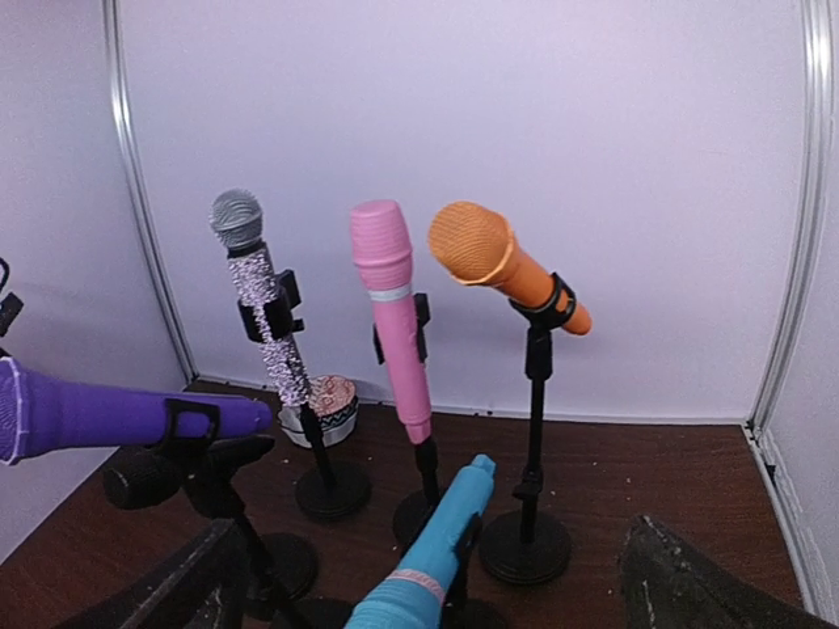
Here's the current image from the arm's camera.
Numbering them 1 and 2 from the right in this photo, which gets number 1, the blue microphone near (407, 602) or the purple microphone near (47, 413)? Answer: the blue microphone
In a horizontally flipped copy of this image, which side of the purple microphone near (47, 413) would the blue microphone near (407, 602) be on, left or right? Answer: left
Which side of the photo, bottom or top, should a crop start from so that the blue microphone near (407, 602) disappears before the purple microphone near (47, 413)? Answer: bottom
